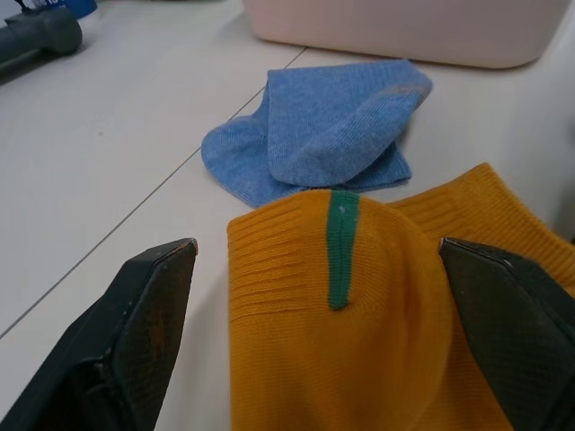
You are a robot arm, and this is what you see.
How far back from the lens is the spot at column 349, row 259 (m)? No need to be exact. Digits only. 0.11
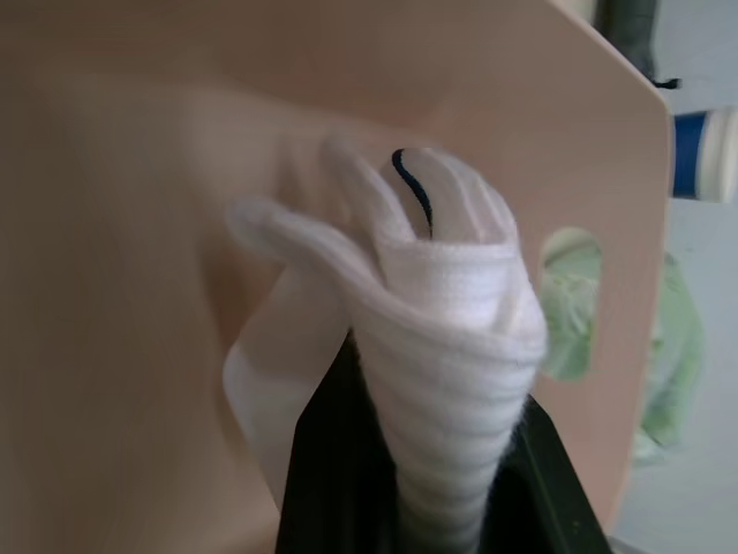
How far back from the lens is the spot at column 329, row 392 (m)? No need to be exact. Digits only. 0.06
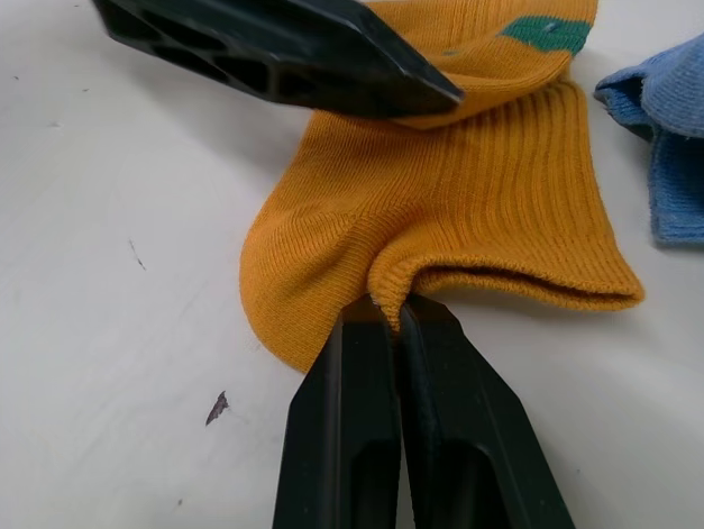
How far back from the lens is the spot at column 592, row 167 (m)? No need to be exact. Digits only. 0.12
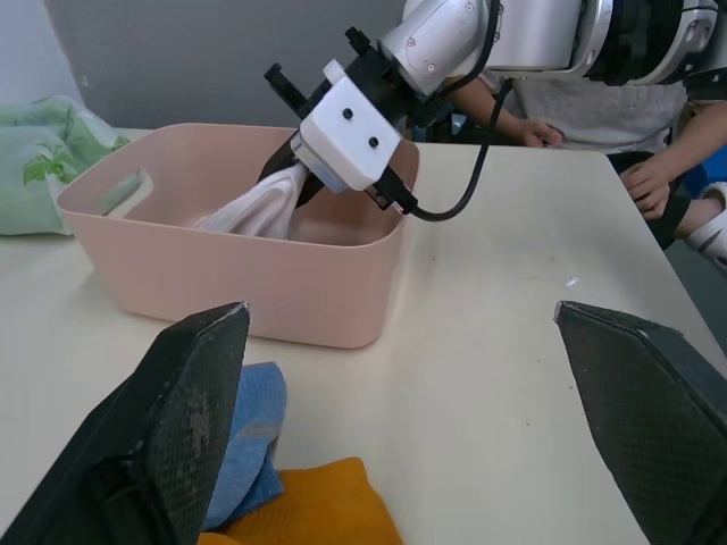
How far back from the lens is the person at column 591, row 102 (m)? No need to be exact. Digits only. 0.89
